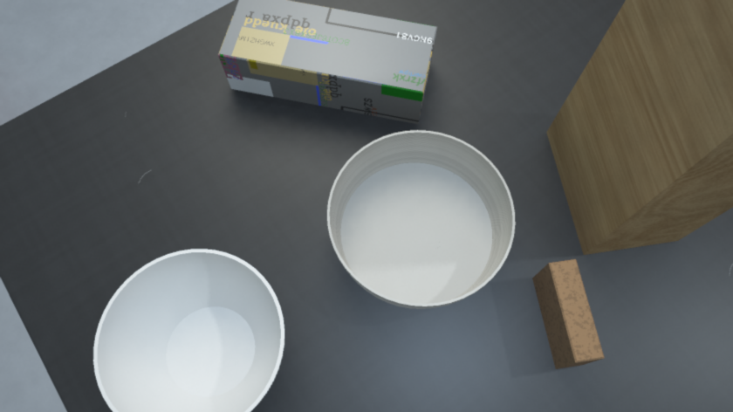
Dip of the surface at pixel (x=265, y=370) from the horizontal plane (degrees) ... 60
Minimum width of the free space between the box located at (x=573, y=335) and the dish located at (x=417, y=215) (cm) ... 2.2
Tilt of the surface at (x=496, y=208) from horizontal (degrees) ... 79
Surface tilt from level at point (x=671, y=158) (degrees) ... 90
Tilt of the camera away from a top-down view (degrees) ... 22
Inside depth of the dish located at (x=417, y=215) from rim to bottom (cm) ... 3.1
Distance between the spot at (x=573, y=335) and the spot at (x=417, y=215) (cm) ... 11.4
